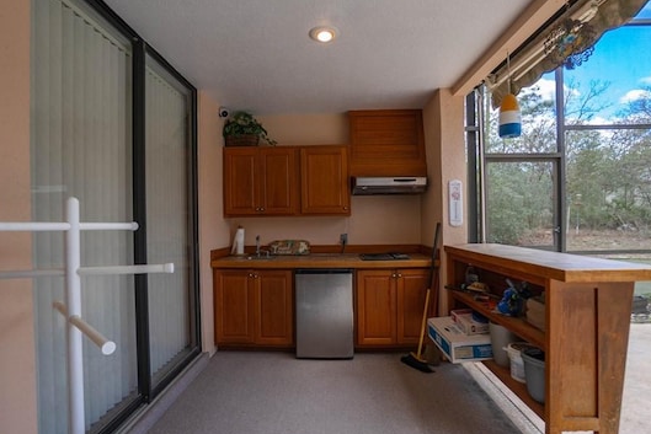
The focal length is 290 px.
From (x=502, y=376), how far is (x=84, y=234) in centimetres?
252

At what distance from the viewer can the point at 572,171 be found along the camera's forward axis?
324 cm

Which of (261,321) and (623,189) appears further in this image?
(623,189)

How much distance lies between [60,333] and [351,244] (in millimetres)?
2553

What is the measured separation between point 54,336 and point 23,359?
249mm

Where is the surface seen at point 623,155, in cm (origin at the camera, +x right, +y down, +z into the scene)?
(342, -70, 335)

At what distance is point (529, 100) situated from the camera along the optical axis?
3.28 m

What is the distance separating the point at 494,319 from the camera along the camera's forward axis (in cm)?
188

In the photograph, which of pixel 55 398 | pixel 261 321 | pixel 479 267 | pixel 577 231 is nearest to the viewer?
pixel 55 398

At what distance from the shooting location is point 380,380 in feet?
7.46

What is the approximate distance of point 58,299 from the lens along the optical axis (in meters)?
1.30

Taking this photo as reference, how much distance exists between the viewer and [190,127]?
2.62 metres

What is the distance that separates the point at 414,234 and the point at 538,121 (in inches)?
73.9

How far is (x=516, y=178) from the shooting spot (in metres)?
3.19

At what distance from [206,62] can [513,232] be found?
11.1ft

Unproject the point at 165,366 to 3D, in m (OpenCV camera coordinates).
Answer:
(-1.20, 1.13, 2.17)

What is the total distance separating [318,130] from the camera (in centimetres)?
336

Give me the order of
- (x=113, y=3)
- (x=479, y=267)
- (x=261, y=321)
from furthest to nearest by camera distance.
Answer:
(x=261, y=321)
(x=479, y=267)
(x=113, y=3)

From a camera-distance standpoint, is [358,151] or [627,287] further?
[358,151]

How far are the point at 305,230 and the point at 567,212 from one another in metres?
2.93

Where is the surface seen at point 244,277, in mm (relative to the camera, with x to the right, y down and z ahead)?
(-781, 583, 2782)

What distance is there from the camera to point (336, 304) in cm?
267

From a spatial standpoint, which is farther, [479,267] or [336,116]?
[336,116]
